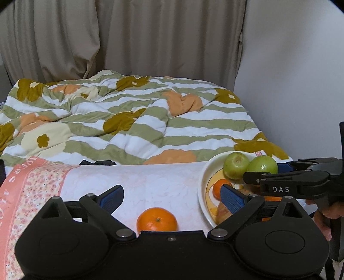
What depth would a depth sensor at the camera report for the plate at (204, 190), in meters? 0.269 m
For the striped floral quilt at (133, 120) and the spot at pixel (204, 199), whose distance to the camera is larger? the striped floral quilt at (133, 120)
From the camera's point of view, is the loose orange at (157, 219) more than 0.1 m away? Answer yes or no. yes
please estimate depth for the wall at (296, 75)
Give it in meters. 0.561 m
Does the pink-and-white cloth at (151, 183) or the spot at pixel (251, 143) sit farther from the camera? the spot at pixel (251, 143)
Compute the depth difference, the spot at pixel (76, 84) minus the spot at pixel (136, 173). Give it in meters. 0.553 m
